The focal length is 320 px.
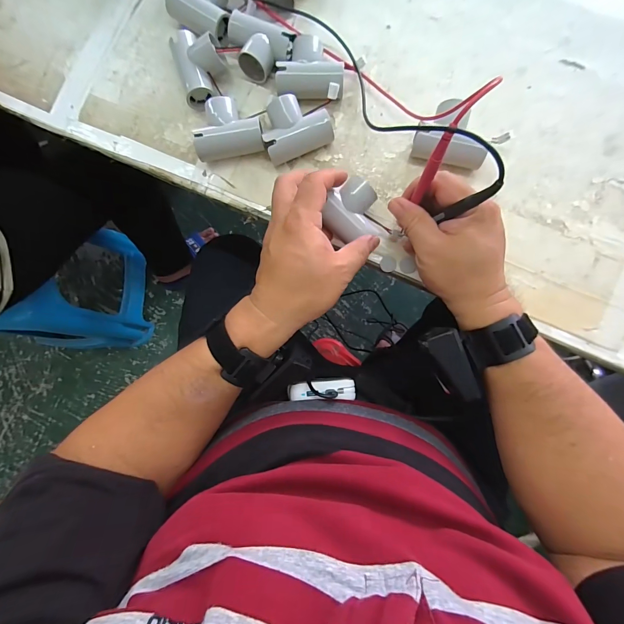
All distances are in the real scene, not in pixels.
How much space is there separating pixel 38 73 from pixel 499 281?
585 mm

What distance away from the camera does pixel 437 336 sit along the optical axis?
11.46 inches

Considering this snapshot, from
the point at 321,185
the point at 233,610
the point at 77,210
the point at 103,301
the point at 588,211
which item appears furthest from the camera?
the point at 103,301

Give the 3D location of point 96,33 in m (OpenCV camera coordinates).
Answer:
(-0.271, -0.350, 0.408)

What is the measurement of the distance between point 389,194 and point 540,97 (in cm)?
19.9

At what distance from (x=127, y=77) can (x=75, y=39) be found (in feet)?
0.290

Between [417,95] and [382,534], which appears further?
[417,95]

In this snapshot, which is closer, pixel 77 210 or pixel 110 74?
pixel 110 74

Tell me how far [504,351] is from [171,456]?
0.996ft

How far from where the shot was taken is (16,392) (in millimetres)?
1182

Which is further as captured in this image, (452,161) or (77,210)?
(77,210)

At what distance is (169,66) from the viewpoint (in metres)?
0.395

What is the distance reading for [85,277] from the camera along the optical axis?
3.915 feet

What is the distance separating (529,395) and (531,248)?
165mm

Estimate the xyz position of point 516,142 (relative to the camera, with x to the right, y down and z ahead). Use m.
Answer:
(0.224, -0.186, 0.356)

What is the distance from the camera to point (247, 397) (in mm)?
336

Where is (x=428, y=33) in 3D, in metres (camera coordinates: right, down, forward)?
(0.135, -0.324, 0.377)

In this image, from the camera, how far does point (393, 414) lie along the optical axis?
331mm

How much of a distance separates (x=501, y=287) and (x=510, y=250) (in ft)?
0.275

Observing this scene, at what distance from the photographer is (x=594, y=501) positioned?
0.773ft

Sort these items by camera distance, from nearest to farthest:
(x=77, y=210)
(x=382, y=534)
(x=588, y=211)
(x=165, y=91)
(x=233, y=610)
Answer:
(x=233, y=610)
(x=382, y=534)
(x=588, y=211)
(x=165, y=91)
(x=77, y=210)

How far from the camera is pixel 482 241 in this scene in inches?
10.38

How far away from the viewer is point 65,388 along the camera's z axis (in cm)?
116.7
